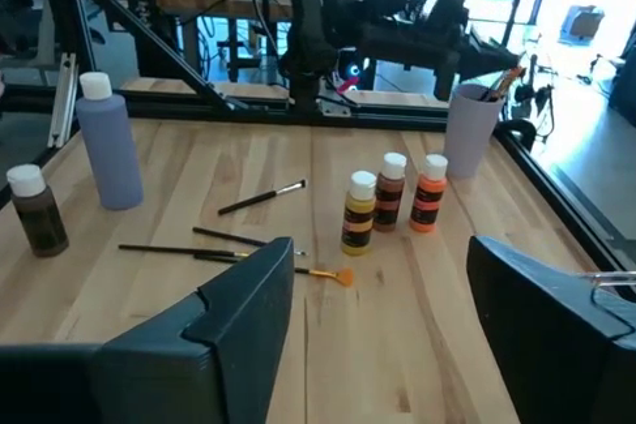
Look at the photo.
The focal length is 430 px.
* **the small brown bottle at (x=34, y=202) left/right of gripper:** Left
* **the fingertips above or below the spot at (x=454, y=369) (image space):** Above
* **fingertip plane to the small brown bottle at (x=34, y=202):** 0.283 m
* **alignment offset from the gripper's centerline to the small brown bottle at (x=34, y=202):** Left 0.322 m, down 0.106 m
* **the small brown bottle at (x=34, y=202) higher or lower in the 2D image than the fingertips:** Higher
